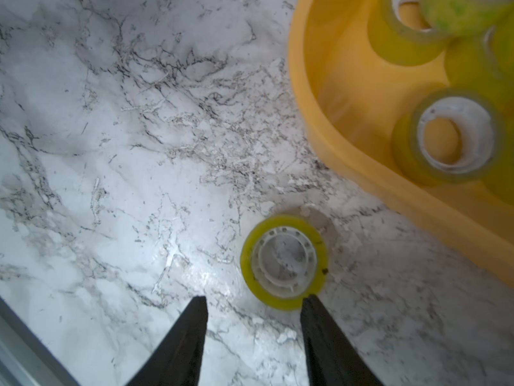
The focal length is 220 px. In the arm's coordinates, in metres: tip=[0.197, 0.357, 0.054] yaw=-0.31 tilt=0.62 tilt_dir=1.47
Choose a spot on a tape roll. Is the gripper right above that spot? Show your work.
Tape roll: at (284, 259)
Going straight down, the gripper lands at: (264, 292)
Offset right in the picture ≈ 0.012 m
Offset up in the picture ≈ 0.016 m
Picture right, in the arm's axes = (cos(yaw), sin(yaw)) = (cos(-0.31), sin(-0.31)) = (0.952, -0.305)
Picture up, in the arm's axes = (-sin(yaw), cos(yaw)) = (0.305, 0.952)
Move = offset right · picture right + offset up · picture up = 0.012 · (0.952, -0.305) + 0.016 · (0.305, 0.952) = (0.016, 0.012) m
Target = tip + move = (0.197, 0.357) + (0.016, 0.012) = (0.213, 0.369) m
Distance to move = √(0.016² + 0.012²) = 0.02000 m
Lined up (within 0.02 m)? 0.02000 ≥ 0.02, so no
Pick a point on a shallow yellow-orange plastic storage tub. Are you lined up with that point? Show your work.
Shallow yellow-orange plastic storage tub: at (355, 93)
Going straight down, the gripper lands at: (264, 292)
Offset right in the picture ≈ 0.057 m
Offset up in the picture ≈ 0.113 m
Picture right, in the arm's axes = (cos(yaw), sin(yaw)) = (cos(-0.31), sin(-0.31)) = (0.952, -0.305)
Picture up, in the arm's axes = (-sin(yaw), cos(yaw)) = (0.305, 0.952)
Move = offset right · picture right + offset up · picture up = 0.057 · (0.952, -0.305) + 0.113 · (0.305, 0.952) = (0.089, 0.090) m
Target = tip + move = (0.197, 0.357) + (0.089, 0.090) = (0.286, 0.447) m
Distance to move = √(0.089² + 0.090²) = 0.127 m
Lined up (within 0.02 m)? 0.127 ≥ 0.02, so no
